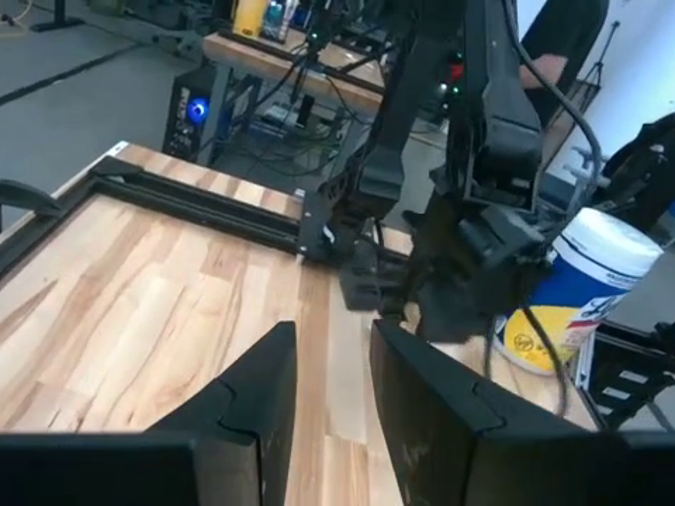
**Question:** From the camera's point of view, is the spot at (272, 298) more than 1100 mm away? Return JSON.
**Answer:** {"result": false}

**Question:** dist the spot at (30, 217) to the spot at (235, 42), in millimeters? Return JSON.
**Answer:** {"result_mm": 1503}

**Question:** The spot at (235, 42) — depth, in millimeters? Return JSON.
**Answer:** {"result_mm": 1788}

**Question:** Give the depth of the spot at (418, 108) relative to the camera. [millimeters] Return JSON.
**Answer:** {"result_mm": 584}

**Question:** Camera-to-spot at (30, 217) range, in millimeters? Return JSON.
**Answer:** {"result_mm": 513}

